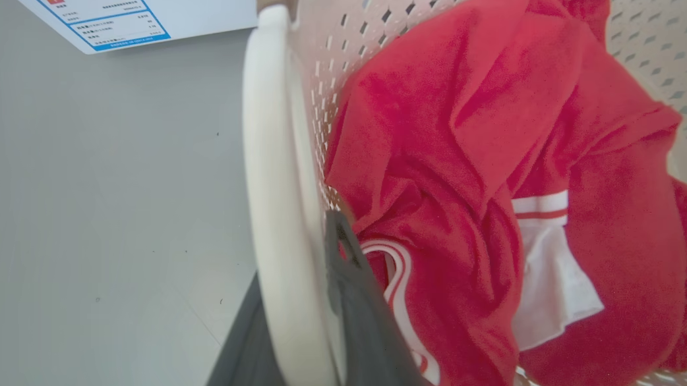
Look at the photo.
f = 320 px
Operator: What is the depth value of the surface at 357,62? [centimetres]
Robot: 15.2
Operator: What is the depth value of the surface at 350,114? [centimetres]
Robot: 14.0
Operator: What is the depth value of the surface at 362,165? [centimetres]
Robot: 13.9
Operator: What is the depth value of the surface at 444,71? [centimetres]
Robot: 14.8
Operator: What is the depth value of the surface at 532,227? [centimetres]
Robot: 15.2
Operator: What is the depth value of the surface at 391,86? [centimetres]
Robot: 14.5
